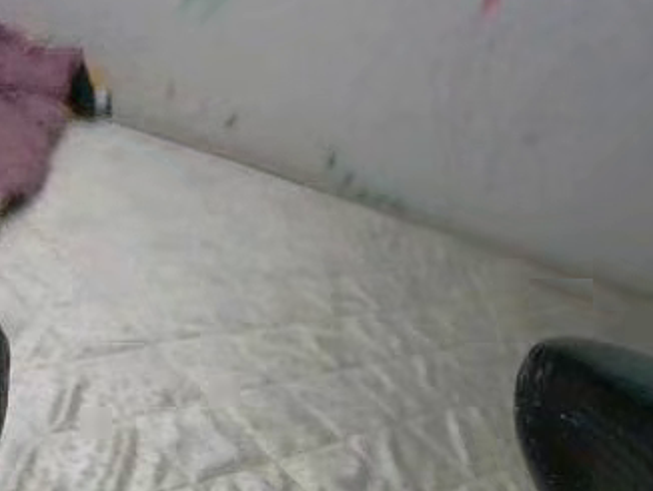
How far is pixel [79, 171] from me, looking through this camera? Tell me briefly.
116.0 centimeters.
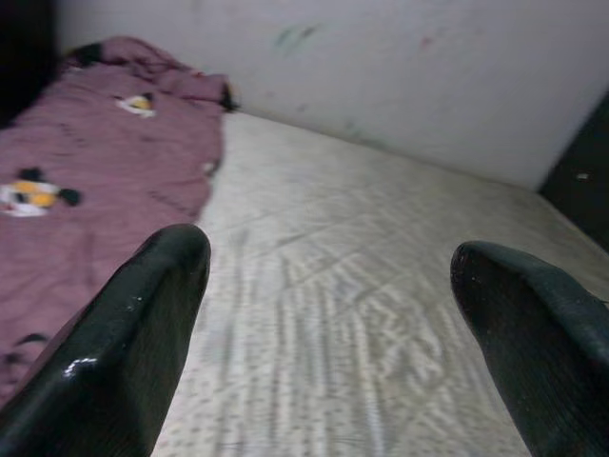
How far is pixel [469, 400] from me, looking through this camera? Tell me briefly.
59.1 centimeters.
